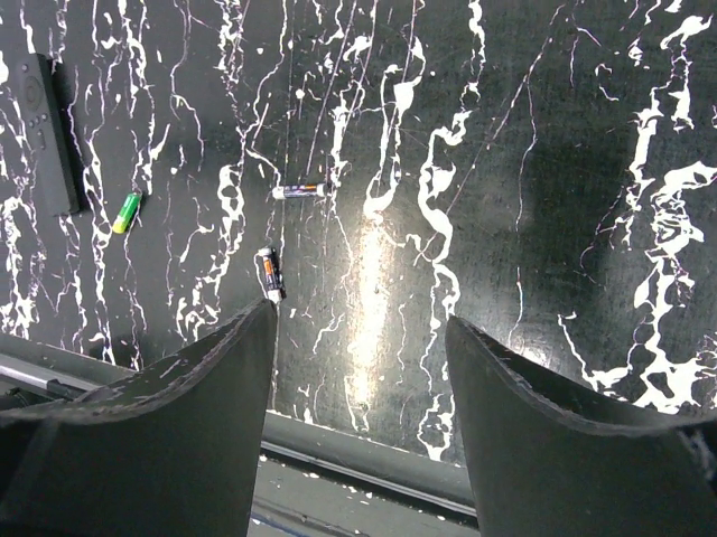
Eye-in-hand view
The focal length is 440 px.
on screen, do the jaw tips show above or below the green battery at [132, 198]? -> below
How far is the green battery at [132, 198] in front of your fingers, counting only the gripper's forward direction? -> 22.2 cm
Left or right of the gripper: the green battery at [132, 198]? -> left
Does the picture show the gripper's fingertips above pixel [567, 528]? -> yes
